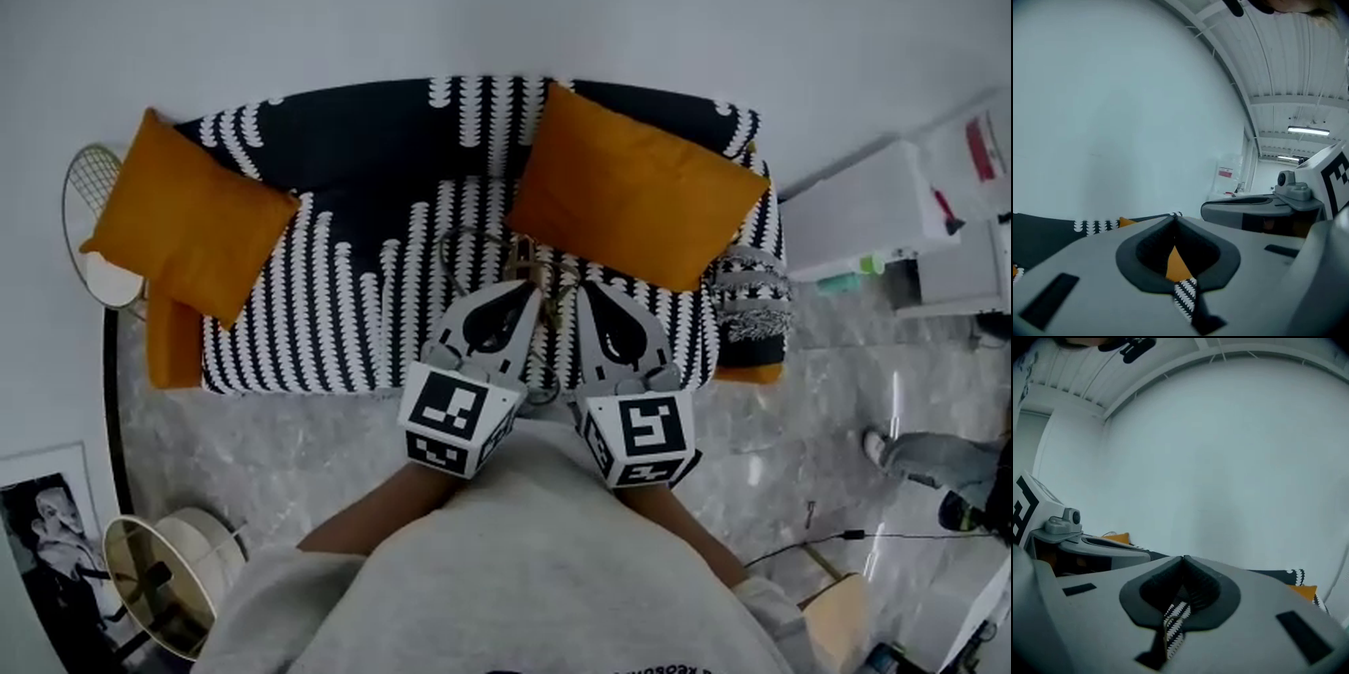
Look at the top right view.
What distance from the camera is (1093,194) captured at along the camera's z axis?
1.436ft

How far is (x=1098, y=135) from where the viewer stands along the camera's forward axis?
42.0 cm

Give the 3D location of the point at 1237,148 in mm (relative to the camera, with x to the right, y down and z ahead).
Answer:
(1185, -397, 1967)

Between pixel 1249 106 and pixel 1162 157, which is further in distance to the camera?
pixel 1249 106

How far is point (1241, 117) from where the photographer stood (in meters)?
1.986

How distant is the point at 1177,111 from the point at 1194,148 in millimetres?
385

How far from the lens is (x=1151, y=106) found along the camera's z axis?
60.8 centimetres

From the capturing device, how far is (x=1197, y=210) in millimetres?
1184

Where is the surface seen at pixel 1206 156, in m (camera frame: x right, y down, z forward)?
(0.288, -0.134, 1.141)

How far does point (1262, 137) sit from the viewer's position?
10.478ft

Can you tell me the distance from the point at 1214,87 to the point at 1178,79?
27.57 inches

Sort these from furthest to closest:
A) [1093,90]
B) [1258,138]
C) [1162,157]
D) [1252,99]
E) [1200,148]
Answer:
[1258,138]
[1252,99]
[1200,148]
[1162,157]
[1093,90]

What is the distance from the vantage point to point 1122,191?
555 mm

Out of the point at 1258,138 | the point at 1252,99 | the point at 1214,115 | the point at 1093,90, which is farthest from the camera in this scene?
the point at 1258,138

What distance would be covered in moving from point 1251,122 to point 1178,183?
10.572 ft

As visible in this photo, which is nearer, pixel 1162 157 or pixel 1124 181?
pixel 1124 181

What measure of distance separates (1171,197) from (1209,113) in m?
1.000

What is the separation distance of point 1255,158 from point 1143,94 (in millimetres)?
5791

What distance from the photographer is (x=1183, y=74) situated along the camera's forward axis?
739mm

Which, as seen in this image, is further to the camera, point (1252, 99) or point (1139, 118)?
point (1252, 99)

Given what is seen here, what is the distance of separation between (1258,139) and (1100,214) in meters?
4.879

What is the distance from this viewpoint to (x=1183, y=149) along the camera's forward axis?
2.863 ft

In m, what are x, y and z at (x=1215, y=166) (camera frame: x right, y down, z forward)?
(0.467, -0.023, 1.341)
